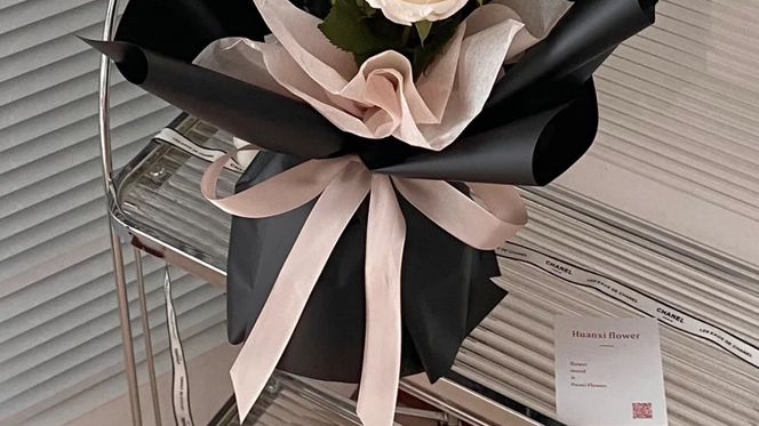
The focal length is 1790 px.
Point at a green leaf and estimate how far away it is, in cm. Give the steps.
Position in the image: (358, 30)
Edge pixels: (327, 16), (397, 47)
Span in the image = sqrt((397 - 327)**2 + (47 - 16)**2) = 77 px
Actual span ~ 4.3 cm
Distance from the camera = focal length * actual span / span in the image = 1790 * 4.3 / 77 = 100.0 cm
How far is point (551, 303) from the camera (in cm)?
116.0
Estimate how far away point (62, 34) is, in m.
1.376
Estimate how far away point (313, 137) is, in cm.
99.9
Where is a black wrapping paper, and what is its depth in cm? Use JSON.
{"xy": [293, 129], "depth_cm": 98.8}
